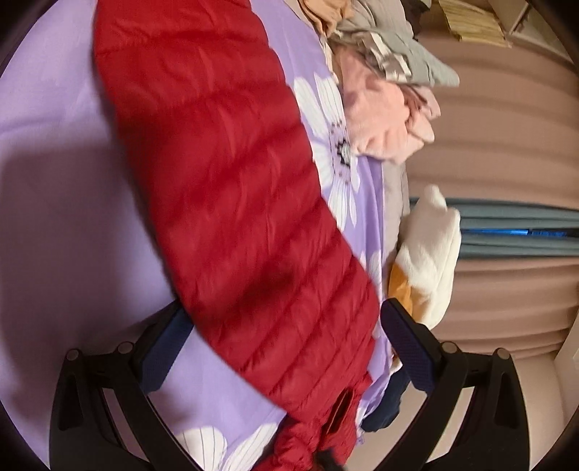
For this image, determine the depth of the point at <126, 116>. No need to be exact.
Depth: 57 mm.

What's the distance to the point at <258, 325> from the camera position? No need to be exact.
Somewhere near 125 mm.

Roughly how far is the point at <258, 325> from the point at <282, 52> in the actual scene? No need to be exact.
I'd say 242 mm.

What's the length of the vector from the point at <187, 352> to the point at <131, 270>? No need to be exact.
They're about 54 mm apart.

Could you check which is nearer to the camera, the point at <131, 270> or the point at <282, 52>?
That would be the point at <131, 270>.

How far does the point at <425, 128> sit from the point at <126, 116>? No need to be exact.
It comes to 463 mm.

